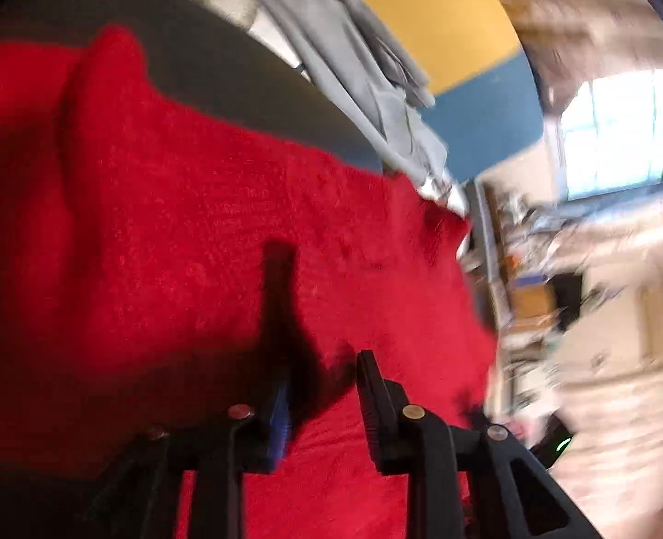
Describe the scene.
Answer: A red knit garment is spread out on a dark surface beneath a black gripper, with grey cloth beyond it. A yellow and blue surface is near the top. In the blurry background on the right there is a bright window and a cluttered area of assorted items.
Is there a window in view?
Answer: Yes, at the upper right.
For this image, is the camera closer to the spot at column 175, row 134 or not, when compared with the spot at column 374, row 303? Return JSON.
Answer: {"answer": true}
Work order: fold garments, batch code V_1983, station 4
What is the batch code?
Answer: V_1983
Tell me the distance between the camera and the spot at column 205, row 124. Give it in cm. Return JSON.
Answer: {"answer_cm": 11}
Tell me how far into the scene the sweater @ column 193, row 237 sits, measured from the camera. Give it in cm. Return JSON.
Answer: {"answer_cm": 10}
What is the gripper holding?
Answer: Nothing is clearly held; its open jaws are over or against the red fabric.
